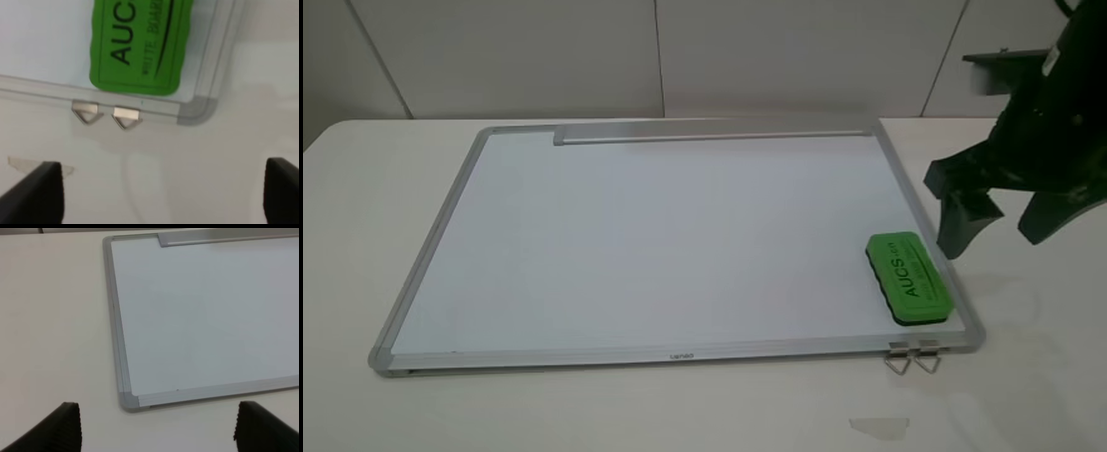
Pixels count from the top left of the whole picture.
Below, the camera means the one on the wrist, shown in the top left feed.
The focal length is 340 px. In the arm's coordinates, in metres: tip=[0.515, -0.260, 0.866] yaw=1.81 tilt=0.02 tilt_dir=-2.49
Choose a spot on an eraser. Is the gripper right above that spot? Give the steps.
Eraser: at (138, 25)
Spot straight below the gripper: (154, 80)
Error right in the image ≈ -0.010 m
Error up in the image ≈ 0.034 m
Image right, in the arm's axes = (cos(yaw), sin(yaw)) = (cos(1.81), sin(1.81)) = (-0.237, 0.972)
Image up, in the arm's axes = (-sin(yaw), cos(yaw)) = (-0.972, -0.237)
Move = error right * image right + error up * image up = -0.010 * (-0.237, 0.972) + 0.034 * (-0.972, -0.237) = (-0.031, -0.018) m
Goal = tip + move = (0.515, -0.260) + (-0.031, -0.018) = (0.484, -0.278) m
Distance to move = sqrt((-0.031)^2 + (-0.018)^2) = 0.036 m
Lined up (within 0.02 m)? 0.036 >= 0.02, so no
